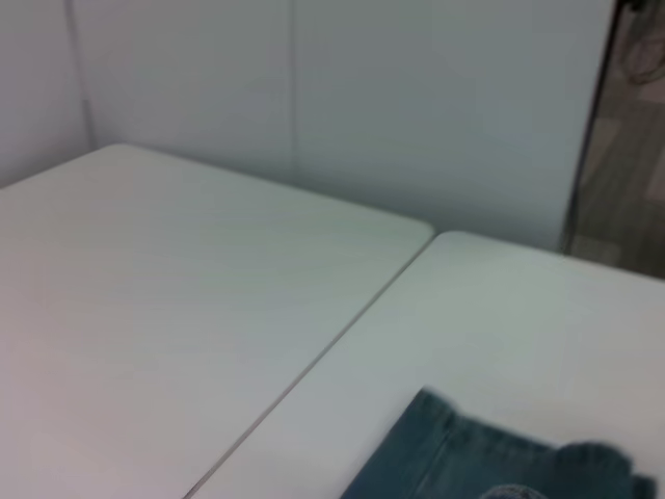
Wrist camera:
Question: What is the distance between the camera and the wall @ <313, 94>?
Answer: I'd estimate 86cm.

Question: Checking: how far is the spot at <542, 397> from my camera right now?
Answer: About 55cm.

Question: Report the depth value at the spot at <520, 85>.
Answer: It's 74cm away.

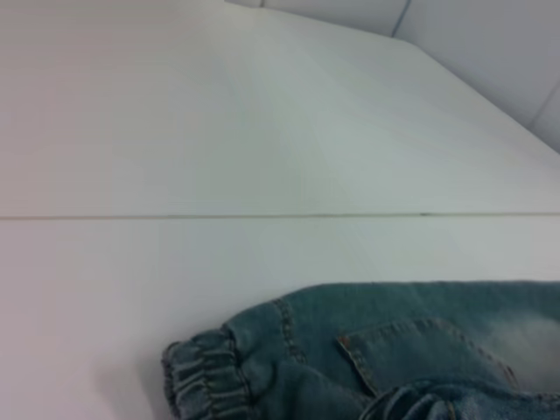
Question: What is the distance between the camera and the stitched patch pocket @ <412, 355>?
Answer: I'd estimate 38cm.

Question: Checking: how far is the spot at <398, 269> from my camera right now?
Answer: About 46cm.

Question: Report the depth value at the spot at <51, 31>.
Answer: It's 58cm away.

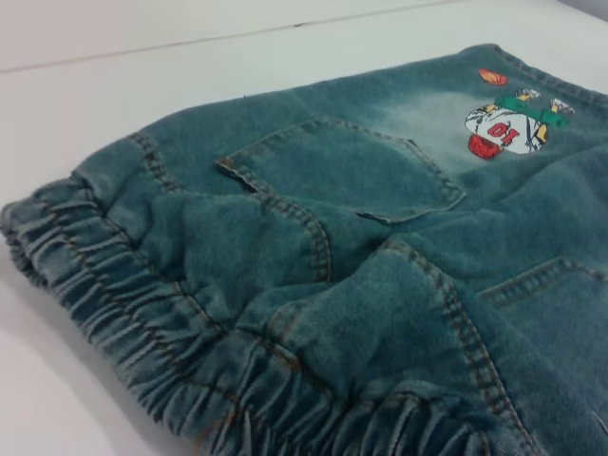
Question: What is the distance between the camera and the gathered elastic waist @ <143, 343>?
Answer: I'd estimate 24cm.

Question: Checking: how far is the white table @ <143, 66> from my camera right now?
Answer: About 42cm.

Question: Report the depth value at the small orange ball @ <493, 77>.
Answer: It's 54cm away.

